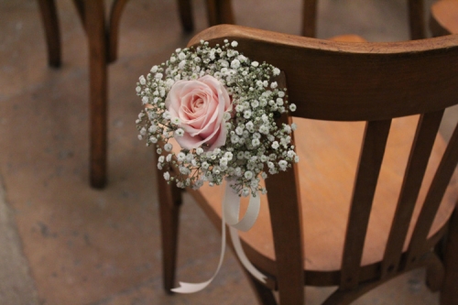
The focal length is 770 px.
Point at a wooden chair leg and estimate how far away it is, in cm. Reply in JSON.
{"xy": [169, 229], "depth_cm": 150.4}
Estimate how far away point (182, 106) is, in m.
0.882
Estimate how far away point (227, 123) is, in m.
0.861
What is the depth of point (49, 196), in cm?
190.5
